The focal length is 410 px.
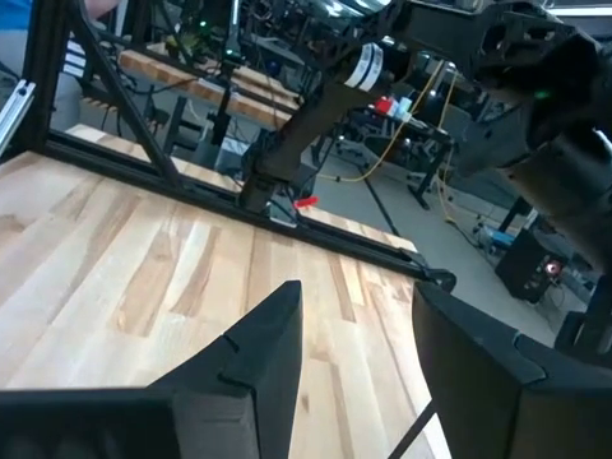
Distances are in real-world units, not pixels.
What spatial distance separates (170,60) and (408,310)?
1.66m

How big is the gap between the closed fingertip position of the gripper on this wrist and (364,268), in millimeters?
670

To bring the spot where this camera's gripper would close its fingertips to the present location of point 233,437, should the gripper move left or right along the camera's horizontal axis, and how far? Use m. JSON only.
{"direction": "left", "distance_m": 0.025}

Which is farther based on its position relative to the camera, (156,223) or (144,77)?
(144,77)

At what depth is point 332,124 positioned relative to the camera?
0.58 meters

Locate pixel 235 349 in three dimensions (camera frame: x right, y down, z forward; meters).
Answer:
(-0.011, 0.020, 0.069)

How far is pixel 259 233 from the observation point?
73.5 cm

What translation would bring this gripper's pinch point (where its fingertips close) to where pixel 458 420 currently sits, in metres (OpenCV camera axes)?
(0.013, 0.019, -0.029)

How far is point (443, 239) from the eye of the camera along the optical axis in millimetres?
3964

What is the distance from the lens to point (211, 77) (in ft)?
6.09

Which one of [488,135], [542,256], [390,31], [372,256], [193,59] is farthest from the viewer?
[542,256]

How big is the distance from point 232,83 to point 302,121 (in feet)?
4.66

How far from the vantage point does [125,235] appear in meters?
0.58

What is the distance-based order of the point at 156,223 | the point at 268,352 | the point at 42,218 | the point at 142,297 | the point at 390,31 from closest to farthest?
the point at 268,352, the point at 390,31, the point at 142,297, the point at 42,218, the point at 156,223

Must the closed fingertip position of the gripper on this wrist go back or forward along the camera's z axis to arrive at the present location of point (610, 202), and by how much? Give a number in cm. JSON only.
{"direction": "forward", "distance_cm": 11.7}

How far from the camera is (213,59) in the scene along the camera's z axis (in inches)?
81.55

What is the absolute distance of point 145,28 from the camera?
1994 millimetres

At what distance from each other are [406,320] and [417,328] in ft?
1.94

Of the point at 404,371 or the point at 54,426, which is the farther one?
the point at 404,371

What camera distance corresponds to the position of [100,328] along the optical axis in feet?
1.38

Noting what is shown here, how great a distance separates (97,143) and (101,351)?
50.2 cm

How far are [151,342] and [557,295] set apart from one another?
3.64 m

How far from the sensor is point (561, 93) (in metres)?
0.23

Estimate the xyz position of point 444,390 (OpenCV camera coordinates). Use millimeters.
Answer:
(29, 34, 86)

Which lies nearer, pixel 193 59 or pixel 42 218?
pixel 42 218

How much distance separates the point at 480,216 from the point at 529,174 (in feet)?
15.95

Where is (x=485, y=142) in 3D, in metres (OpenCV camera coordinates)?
(0.114, -0.056, 0.258)
